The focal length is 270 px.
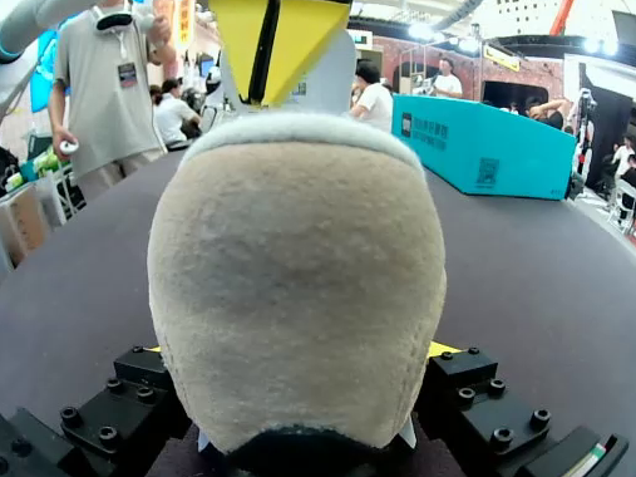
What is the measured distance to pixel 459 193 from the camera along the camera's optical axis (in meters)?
0.355

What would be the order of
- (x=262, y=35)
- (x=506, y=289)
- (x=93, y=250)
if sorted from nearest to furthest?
(x=262, y=35) → (x=506, y=289) → (x=93, y=250)

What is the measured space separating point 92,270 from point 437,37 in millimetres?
6520

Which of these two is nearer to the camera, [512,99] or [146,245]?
[146,245]

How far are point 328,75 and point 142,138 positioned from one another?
0.983 m

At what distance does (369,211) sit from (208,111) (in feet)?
10.953

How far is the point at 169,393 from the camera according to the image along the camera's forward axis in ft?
0.195

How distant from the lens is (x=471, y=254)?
22.0 centimetres

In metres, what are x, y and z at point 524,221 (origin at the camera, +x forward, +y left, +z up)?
(0.283, -0.287, 0.024)

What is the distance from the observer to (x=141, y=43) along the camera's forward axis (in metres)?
0.623

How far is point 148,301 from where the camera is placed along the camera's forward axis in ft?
0.537

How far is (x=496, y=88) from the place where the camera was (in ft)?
12.848

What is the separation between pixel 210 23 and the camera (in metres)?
3.784

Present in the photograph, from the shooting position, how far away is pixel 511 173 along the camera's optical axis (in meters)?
0.338

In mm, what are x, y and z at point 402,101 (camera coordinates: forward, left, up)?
(545, -202, 325)

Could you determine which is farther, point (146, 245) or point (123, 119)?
point (123, 119)

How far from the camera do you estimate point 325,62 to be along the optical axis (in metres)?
0.069

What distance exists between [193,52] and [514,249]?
510.6 cm

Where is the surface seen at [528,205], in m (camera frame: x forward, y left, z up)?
(0.335, -0.352, 0.055)

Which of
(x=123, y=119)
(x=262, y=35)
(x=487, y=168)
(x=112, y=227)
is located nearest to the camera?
(x=262, y=35)

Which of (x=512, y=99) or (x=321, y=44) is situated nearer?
(x=321, y=44)

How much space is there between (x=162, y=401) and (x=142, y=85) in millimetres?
1070

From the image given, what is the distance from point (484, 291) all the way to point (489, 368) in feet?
0.438
